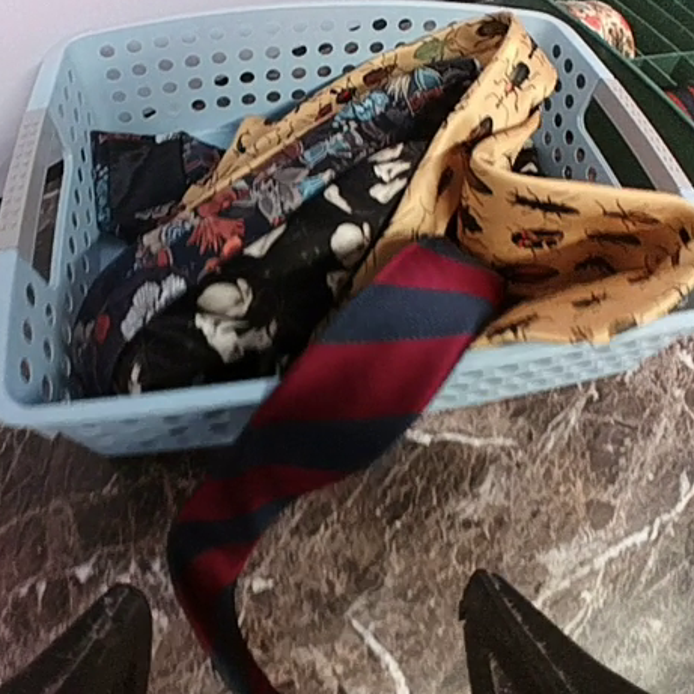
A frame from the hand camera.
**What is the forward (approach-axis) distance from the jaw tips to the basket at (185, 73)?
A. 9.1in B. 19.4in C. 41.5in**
A. 9.1in

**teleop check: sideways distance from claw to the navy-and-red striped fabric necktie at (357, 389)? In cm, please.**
1.4cm to the right.

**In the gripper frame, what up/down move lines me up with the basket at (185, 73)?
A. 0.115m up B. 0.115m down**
A. 0.115m up

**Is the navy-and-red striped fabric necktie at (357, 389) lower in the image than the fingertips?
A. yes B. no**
B. no

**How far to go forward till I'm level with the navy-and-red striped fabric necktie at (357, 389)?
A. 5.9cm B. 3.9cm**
A. 5.9cm

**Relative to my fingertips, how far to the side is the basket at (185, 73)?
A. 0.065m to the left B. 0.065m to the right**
A. 0.065m to the left

